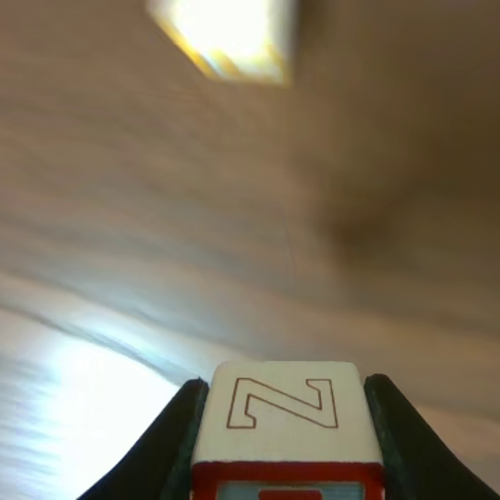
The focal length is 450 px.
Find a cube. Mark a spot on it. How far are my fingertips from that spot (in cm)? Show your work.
Where the fingertips would meet: pixel (278, 413), depth ≈ 9.5 cm
Cube: pixel (288, 445), depth ≈ 7.1 cm
Forward = object depth - fingertip depth = 7.1 - 9.5 = -2.4 cm
Right of the fingertips ≈ 0.2 cm
Down from the fingertips ≈ -0.4 cm
Distance = √(forward² + right² + down²) = √((-2.4)² + 0.2² + (-0.4)²) = 2.4 cm
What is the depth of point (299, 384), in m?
0.085
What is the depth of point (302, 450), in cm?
7.0
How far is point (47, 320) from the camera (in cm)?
16.7
